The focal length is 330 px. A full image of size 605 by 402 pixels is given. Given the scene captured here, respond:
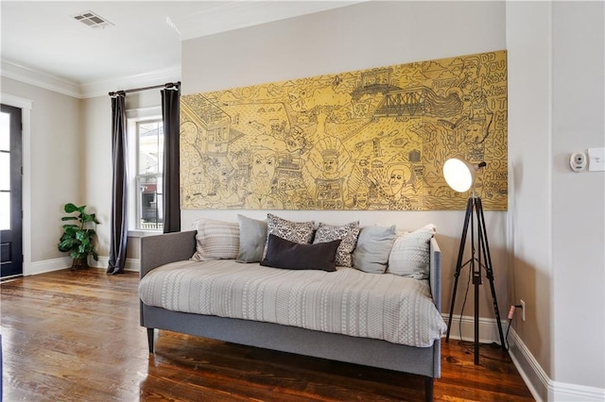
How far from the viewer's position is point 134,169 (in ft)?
16.7

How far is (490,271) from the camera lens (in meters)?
2.29

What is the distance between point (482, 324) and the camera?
2484 mm

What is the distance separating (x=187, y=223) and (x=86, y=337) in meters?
1.34

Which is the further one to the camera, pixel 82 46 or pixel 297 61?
pixel 82 46

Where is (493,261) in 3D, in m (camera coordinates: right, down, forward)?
(1.45, 0.46, 2.48)

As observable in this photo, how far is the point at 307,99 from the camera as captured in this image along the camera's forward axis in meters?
3.00

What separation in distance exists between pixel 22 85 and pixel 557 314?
253 inches

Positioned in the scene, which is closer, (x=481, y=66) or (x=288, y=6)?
(x=481, y=66)

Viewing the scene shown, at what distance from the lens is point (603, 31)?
155 centimetres

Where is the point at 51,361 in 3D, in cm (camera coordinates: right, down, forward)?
(-165, 106, 216)

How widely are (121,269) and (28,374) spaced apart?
9.87ft

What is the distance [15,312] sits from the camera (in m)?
3.12

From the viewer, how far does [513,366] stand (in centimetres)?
210

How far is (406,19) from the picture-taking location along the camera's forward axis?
8.90 ft

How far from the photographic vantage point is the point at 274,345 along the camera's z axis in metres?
1.98

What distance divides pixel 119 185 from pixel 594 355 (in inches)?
212

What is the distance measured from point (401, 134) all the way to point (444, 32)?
2.81 feet

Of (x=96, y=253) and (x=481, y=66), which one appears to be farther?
(x=96, y=253)

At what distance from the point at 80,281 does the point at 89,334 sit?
2.15 metres

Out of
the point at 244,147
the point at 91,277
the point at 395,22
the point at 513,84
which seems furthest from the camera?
the point at 91,277

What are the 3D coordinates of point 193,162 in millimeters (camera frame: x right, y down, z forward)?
(-1162, -407, 3490)

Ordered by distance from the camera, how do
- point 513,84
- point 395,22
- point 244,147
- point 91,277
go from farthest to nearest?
point 91,277
point 244,147
point 395,22
point 513,84
